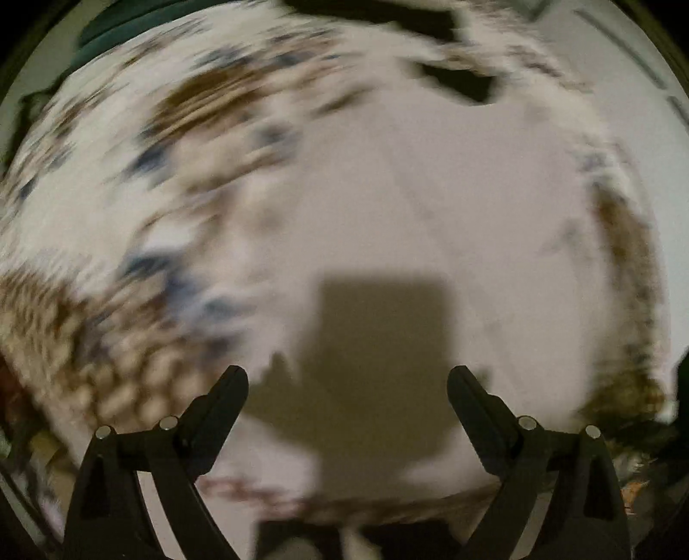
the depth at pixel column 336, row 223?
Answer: I'd say 0.216 m.
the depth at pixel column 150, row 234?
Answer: I'd say 0.193 m.
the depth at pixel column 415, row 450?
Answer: I'd say 0.187 m.
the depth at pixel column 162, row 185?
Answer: I'd say 0.207 m.
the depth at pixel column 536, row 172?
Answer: I'd say 0.274 m.
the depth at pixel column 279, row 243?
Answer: I'd say 0.207 m.
